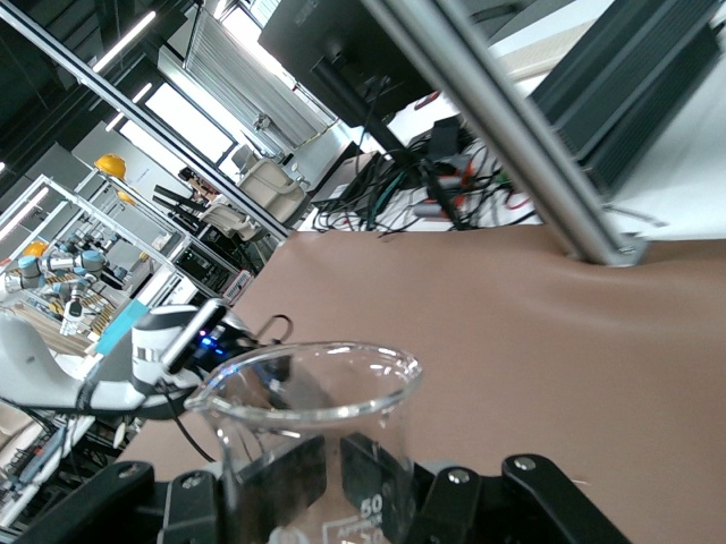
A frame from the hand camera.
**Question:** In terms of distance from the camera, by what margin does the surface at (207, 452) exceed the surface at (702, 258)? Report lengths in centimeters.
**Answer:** 50.1 cm

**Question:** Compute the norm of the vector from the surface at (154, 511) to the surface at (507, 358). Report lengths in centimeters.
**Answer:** 43.2 cm

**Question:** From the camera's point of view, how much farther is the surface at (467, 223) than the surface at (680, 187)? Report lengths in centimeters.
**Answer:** 23.9 cm

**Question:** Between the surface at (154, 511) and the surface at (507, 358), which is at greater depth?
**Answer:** the surface at (507, 358)

